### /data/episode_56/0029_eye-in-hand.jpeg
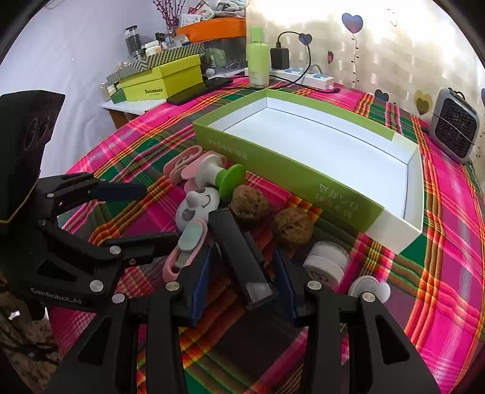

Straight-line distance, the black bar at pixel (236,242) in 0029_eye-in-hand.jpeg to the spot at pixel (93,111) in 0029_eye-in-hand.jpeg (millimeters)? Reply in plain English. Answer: Looks like 1135 mm.
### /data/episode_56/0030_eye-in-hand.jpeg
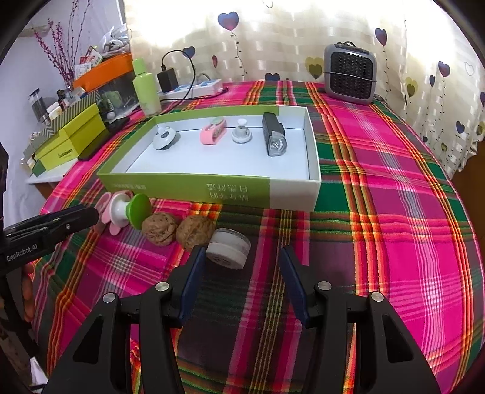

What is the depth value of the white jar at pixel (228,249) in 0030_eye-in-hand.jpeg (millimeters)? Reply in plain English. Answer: That's 111 mm.
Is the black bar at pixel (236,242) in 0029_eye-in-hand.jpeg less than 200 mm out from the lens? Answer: yes
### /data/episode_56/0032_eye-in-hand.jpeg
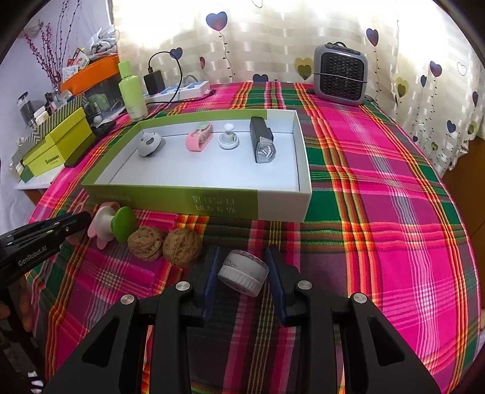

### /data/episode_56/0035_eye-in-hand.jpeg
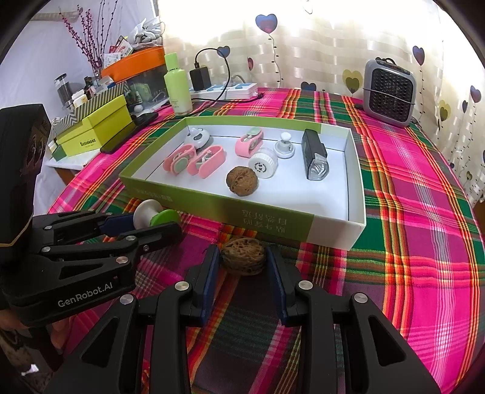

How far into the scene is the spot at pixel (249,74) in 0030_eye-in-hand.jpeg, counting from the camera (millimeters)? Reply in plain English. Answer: 467 mm, roughly.
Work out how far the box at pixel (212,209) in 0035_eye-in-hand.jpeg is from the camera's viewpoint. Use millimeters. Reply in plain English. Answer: It's 149 mm away.
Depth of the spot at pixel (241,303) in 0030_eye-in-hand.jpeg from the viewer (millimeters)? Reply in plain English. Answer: About 110 mm.
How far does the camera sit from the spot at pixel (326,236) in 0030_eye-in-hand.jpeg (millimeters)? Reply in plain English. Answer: Looks like 131 mm.
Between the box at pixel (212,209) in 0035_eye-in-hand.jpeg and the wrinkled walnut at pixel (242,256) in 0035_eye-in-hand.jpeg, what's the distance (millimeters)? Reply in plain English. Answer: 53 mm or so.
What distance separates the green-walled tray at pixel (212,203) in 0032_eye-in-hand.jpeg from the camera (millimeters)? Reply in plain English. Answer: The camera is 140 mm from the green-walled tray at pixel (212,203) in 0032_eye-in-hand.jpeg.
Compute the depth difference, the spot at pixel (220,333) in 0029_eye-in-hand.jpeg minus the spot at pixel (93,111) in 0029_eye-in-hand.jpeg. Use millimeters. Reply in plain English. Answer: Around -595 mm, I think.
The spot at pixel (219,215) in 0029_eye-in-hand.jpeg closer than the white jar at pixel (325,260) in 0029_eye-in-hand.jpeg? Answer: no
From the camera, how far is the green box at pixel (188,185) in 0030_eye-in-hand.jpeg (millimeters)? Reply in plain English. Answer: The camera is 152 mm from the green box at pixel (188,185) in 0030_eye-in-hand.jpeg.
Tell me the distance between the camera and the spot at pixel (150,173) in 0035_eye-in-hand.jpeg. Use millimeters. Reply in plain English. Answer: It's roughly 223 mm from the lens.
